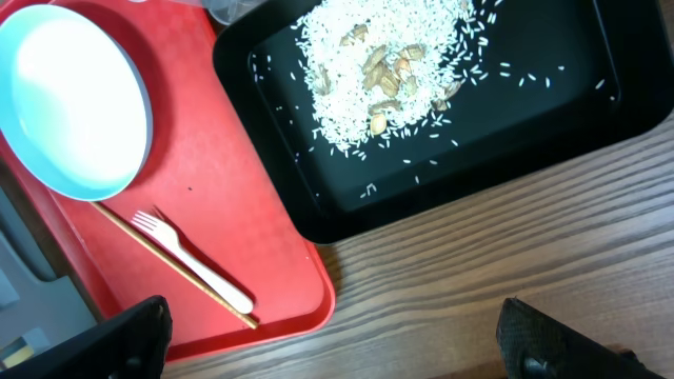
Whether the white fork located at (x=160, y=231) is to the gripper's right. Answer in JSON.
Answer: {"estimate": false}
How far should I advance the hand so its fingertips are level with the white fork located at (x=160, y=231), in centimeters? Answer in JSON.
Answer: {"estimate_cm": 24}
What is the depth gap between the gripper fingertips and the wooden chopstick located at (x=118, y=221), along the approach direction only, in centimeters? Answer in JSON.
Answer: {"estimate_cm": 25}
